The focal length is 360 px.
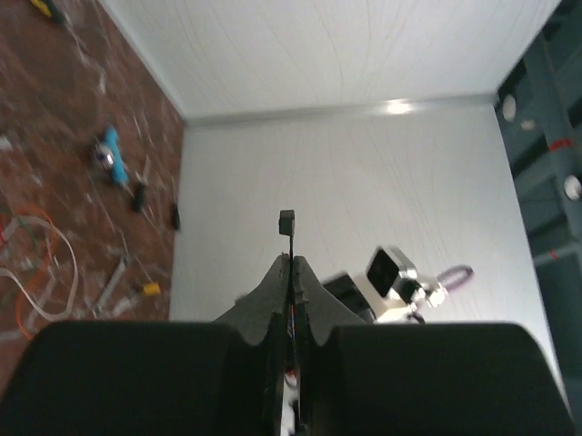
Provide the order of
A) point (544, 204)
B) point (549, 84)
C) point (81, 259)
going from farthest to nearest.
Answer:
point (544, 204)
point (549, 84)
point (81, 259)

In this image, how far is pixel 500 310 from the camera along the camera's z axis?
84.4cm

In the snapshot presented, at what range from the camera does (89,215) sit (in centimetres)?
62.3

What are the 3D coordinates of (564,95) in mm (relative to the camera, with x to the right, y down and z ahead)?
(1907, -865, 2467)

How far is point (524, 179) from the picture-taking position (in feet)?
9.640

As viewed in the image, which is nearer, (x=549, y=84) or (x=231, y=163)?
(x=231, y=163)

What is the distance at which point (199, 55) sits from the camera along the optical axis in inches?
33.69

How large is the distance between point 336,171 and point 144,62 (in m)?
0.569

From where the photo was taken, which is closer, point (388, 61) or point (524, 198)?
point (388, 61)

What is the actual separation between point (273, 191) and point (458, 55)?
587 millimetres

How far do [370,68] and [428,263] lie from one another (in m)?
0.522

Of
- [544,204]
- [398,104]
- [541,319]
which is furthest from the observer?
[544,204]

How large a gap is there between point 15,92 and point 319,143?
73.5cm

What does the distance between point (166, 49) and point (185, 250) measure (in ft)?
1.677

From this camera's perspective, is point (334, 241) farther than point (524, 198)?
No

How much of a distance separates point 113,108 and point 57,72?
0.151 meters

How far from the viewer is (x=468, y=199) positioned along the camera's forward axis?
3.103ft

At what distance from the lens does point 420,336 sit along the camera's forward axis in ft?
0.119

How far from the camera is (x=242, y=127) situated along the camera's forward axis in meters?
1.109

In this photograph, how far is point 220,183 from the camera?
105.5cm

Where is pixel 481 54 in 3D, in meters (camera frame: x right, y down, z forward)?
(0.465, -0.404, 0.865)

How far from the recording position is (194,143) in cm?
110.7

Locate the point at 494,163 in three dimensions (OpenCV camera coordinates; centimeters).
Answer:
(55.6, -15.2, 97.2)
